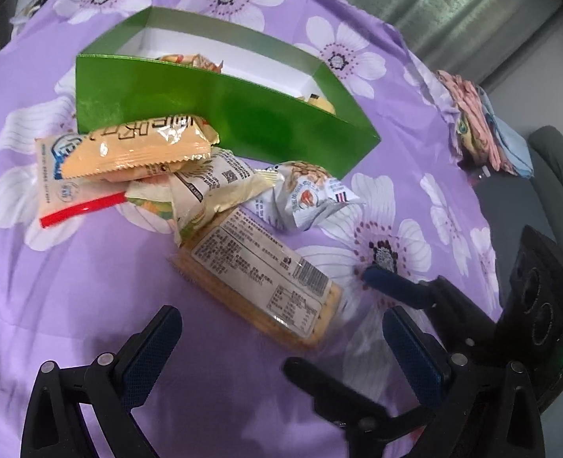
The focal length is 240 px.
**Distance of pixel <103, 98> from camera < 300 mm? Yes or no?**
Yes.

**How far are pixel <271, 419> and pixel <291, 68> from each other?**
Around 405 mm.

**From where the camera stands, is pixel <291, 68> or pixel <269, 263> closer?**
Pixel <269, 263>.

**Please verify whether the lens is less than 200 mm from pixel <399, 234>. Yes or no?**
No.

